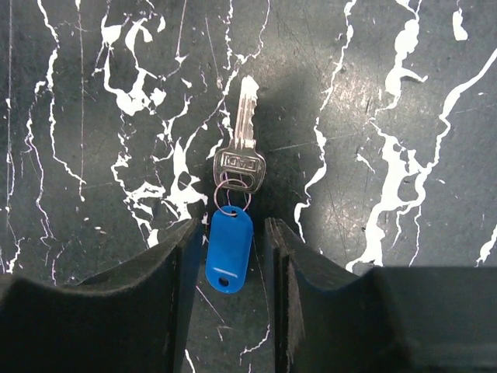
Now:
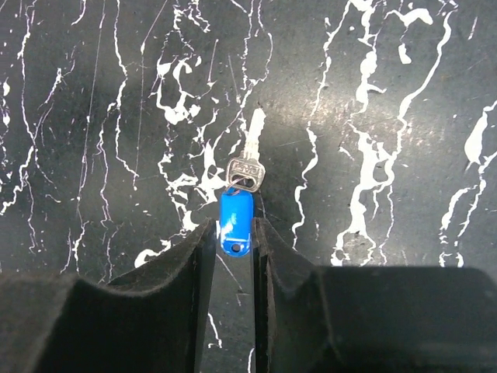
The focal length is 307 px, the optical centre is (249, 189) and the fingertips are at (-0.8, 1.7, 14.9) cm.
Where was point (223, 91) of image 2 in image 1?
[198, 70]
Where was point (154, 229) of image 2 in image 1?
[110, 250]
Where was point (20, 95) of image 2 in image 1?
out of view
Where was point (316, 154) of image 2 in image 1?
[325, 162]
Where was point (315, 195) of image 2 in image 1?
[321, 215]
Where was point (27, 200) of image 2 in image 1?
out of view
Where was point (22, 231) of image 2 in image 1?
out of view
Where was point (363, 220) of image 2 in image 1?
[379, 247]
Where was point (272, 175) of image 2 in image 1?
[265, 188]
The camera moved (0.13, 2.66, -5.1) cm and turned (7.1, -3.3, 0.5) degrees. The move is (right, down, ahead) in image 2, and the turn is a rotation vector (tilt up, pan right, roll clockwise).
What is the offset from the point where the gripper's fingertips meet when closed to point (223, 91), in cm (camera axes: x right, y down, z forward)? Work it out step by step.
Match in image 1: (198, 70)
Lens distortion: small
With the camera's turn undone = (198, 70) rotated by (-7.1, 3.3, -0.5) degrees = (217, 113)
Shift in y = 113 - 91 = 22 px
Pixels from centre = 113 - 189 = -76 px
Depth = (focal length · move down - pixels from centre · move ahead) / shift = (307 · 2.66 - (-76) · (-5.1)) / 22 = (816.62 - 387.6) / 22 = 429.02 / 22 = 19.5 cm
Right of the camera = (x - centre x) · depth / focal length = (223 - 249) · 19.5 / 307 = -1.7 cm
Down from the camera = (y - centre y) · depth / focal length = (91 - 189) · 19.5 / 307 = -6.2 cm
Offset = (right, down, depth) - fingertips = (-1.7, -6.2, 19.5) - (-0.8, 1.7, 14.9) = (-0.9, -7.9, 4.6) cm
Would closing now pinch that exact spot? no
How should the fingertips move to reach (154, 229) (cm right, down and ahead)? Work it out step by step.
Match in image 1: (110, 250)
Lens distortion: small
With the camera's turn undone = (110, 250) rotated by (-7.1, 3.3, -0.5) degrees = (127, 290)
Shift in y = 290 - 229 = 61 px
Pixels from centre = 290 - 189 = 101 px
Depth = (focal length · move down - pixels from centre · move ahead) / shift = (307 · 2.66 - 101 · (-5.1)) / 61 = (816.62 - (-515.1)) / 61 = 1331.72 / 61 = 21.8 cm
Right of the camera = (x - centre x) · depth / focal length = (154 - 249) · 21.8 / 307 = -6.7 cm
Down from the camera = (y - centre y) · depth / focal length = (229 - 189) · 21.8 / 307 = 2.8 cm
Offset = (right, down, depth) - fingertips = (-6.7, 2.8, 21.8) - (-0.8, 1.7, 14.9) = (-5.9, 1.1, 6.9) cm
Would closing now pinch that exact spot? no
